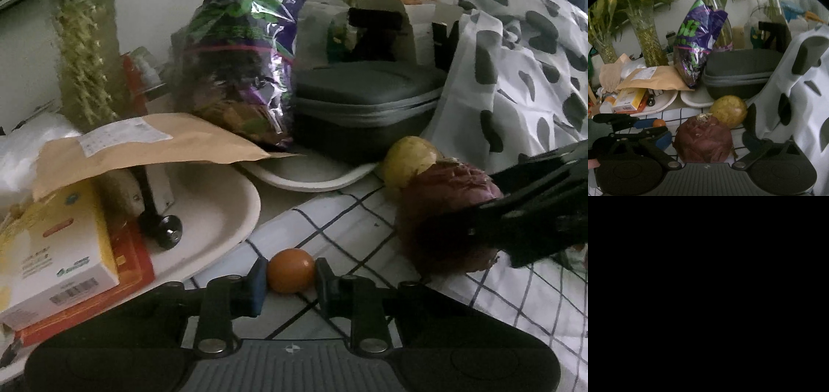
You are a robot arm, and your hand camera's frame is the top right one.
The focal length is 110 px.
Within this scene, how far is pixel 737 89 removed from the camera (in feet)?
0.605

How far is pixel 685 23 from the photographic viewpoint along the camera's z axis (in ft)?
0.652

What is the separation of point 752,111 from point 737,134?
46 mm

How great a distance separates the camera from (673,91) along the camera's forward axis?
28.6cm

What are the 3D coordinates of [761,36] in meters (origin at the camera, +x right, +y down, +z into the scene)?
(0.159, -0.202, 0.259)

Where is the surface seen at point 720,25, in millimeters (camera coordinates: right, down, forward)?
(31, -191, 222)

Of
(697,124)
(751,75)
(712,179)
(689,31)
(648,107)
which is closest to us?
(712,179)

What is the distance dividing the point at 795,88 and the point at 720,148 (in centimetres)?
11.6

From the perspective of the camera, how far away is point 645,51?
0.287 m

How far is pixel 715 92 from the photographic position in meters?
0.200

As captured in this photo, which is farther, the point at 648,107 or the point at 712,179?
the point at 648,107

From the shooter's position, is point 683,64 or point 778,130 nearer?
point 778,130

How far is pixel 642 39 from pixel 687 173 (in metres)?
0.363

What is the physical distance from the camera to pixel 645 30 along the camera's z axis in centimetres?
24.2

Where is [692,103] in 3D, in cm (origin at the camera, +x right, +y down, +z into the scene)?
(-3.1, -0.3, 23.3)

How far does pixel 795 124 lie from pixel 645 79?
290mm

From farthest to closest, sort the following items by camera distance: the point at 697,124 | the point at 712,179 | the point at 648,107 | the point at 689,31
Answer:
the point at 648,107, the point at 689,31, the point at 697,124, the point at 712,179

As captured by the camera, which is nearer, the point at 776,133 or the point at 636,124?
the point at 776,133

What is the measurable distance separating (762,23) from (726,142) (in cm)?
31.3

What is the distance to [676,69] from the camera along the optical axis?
0.909ft

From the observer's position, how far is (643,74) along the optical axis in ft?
0.807

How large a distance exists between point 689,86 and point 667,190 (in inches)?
9.11

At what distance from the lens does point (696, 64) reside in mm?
237
